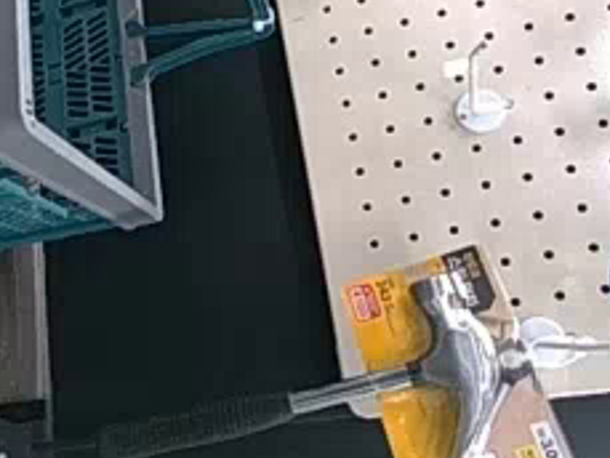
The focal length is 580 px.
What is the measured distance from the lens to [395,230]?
0.453 m

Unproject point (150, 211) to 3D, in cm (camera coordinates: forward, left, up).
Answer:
(41.8, 11.5, 1.3)

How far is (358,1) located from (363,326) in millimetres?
278

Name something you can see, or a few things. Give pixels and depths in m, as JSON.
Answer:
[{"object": "hammer", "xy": [438, 368], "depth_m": 0.343}]

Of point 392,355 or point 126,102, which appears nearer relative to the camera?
point 392,355

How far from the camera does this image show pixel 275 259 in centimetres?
48.4

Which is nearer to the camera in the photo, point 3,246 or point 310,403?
point 310,403

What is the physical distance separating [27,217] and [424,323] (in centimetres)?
28.1

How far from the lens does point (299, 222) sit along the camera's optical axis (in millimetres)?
485

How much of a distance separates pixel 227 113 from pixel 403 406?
28.9 cm

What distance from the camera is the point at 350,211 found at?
0.459 meters

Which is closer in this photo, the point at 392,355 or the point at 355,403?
the point at 392,355

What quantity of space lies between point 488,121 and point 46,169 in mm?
319

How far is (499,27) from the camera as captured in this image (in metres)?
0.473

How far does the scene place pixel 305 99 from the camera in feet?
1.577

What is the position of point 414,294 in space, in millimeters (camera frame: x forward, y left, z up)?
(364, -64, -39)

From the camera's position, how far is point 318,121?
1.561ft

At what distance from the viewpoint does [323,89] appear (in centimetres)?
47.9
